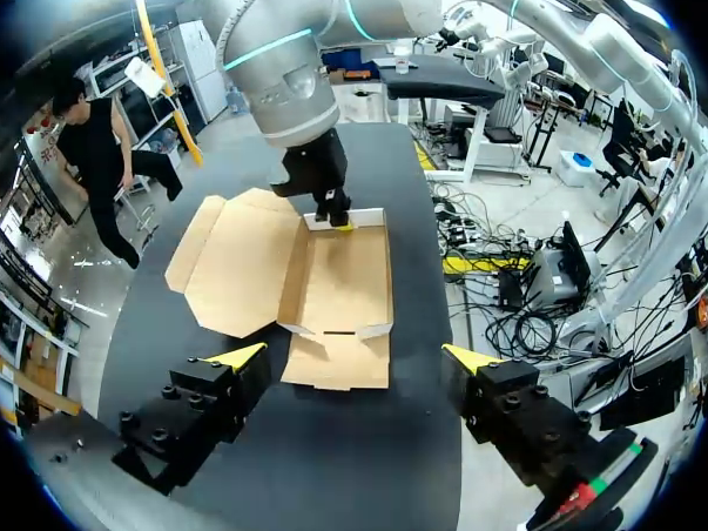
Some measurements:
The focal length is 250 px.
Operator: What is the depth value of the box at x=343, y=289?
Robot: about 369 millimeters
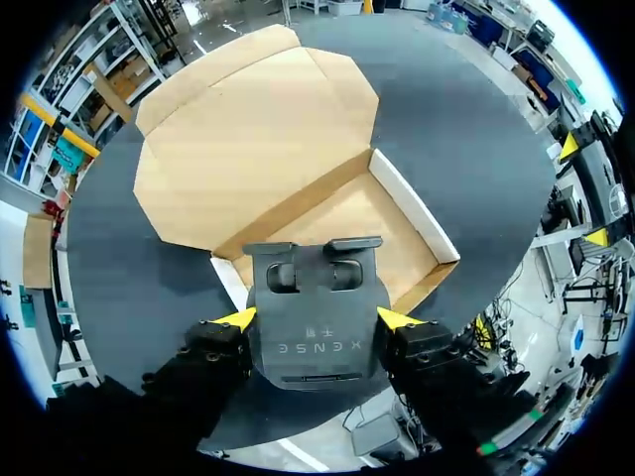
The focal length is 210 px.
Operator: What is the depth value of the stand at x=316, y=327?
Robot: about 86 millimeters
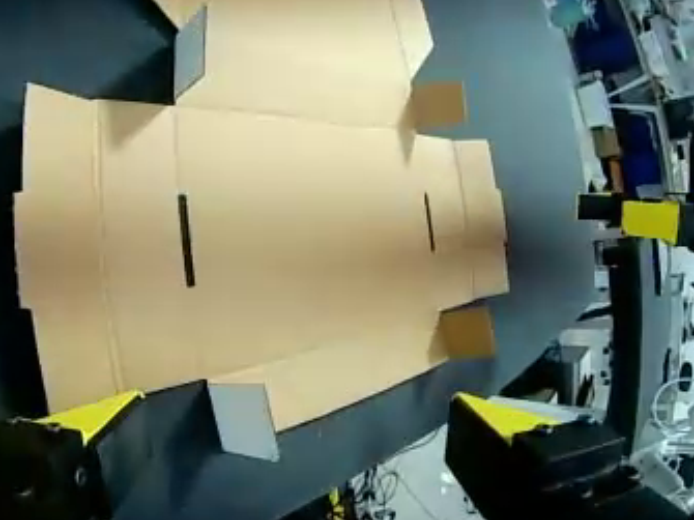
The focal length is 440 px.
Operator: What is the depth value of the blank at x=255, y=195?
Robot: about 224 millimeters
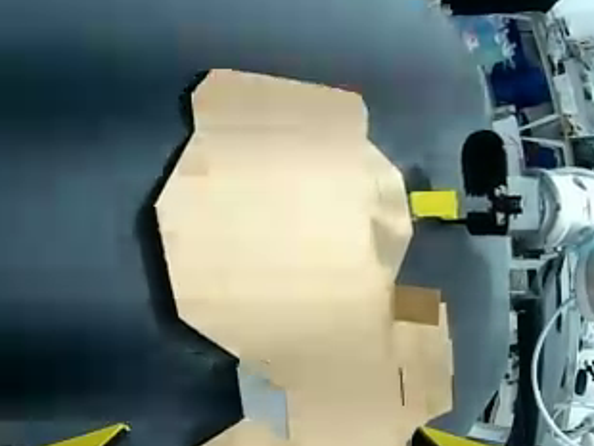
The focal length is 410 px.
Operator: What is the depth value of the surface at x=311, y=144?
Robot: about 301 millimeters
